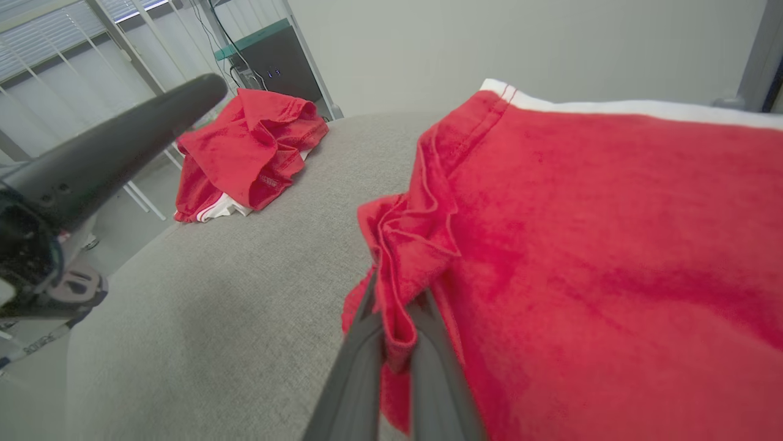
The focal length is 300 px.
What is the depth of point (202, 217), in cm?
34.3
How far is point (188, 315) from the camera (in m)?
0.225
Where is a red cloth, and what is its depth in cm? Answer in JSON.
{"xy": [243, 158], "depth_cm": 32.4}
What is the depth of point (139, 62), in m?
2.024
